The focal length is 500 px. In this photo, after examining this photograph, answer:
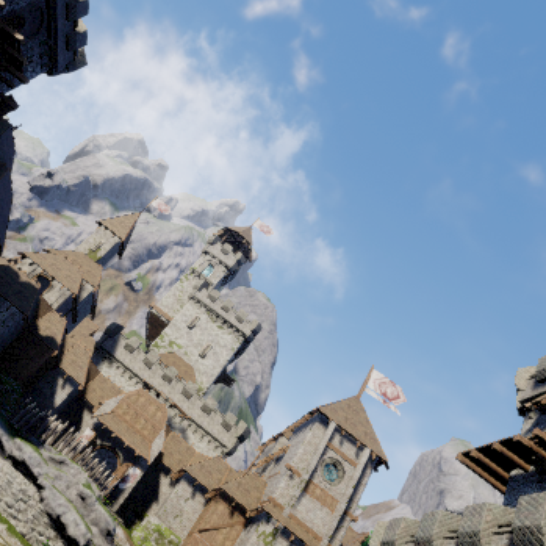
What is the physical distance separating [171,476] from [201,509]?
4.22 m

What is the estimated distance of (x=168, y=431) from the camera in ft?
158

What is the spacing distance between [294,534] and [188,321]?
127 ft

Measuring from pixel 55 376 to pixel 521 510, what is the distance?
121 ft

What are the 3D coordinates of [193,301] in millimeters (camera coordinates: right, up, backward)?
(-12245, -3952, -73535)

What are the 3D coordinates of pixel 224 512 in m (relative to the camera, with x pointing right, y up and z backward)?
(-4.07, -18.40, -39.93)

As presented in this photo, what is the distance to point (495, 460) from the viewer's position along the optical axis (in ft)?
106

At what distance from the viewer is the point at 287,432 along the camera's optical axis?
5089 cm

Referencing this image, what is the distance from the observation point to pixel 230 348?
7194cm

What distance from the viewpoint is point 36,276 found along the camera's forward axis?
4684 cm

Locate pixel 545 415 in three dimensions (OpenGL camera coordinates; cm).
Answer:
(1629, -851, -3287)

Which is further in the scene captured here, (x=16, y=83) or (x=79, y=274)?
(x=79, y=274)

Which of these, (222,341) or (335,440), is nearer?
(335,440)

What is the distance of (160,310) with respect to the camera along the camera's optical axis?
73413 mm

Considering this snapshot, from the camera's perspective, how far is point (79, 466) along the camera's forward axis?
110ft

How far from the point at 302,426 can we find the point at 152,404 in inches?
533

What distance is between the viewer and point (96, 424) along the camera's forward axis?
42309 mm

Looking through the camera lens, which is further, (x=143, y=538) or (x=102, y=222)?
(x=102, y=222)

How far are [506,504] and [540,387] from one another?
782 cm

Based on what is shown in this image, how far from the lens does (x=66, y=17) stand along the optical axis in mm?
33226

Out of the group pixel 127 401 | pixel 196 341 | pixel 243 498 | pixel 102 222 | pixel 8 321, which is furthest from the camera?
pixel 196 341

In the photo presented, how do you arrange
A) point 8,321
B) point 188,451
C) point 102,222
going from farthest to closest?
point 102,222
point 188,451
point 8,321

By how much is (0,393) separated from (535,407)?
3731 cm
